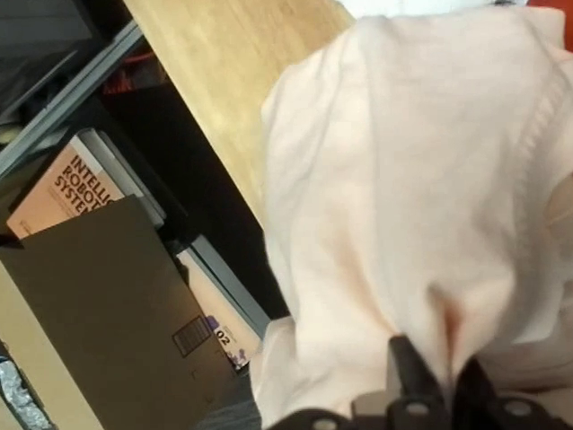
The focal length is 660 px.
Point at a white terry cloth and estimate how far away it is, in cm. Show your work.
Location: (434, 131)
Edge pixels: (414, 18), (459, 371)
Apparent span = √((459 − 414)² + (371 − 18)²) = 356 px
Actual span ≈ 9.1 cm
Depth = focal length × actual span ÷ apparent span = 660 × 9.1 ÷ 356 = 16.9 cm
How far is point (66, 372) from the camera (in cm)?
78.3
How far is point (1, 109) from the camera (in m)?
1.50
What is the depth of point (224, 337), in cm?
102.6
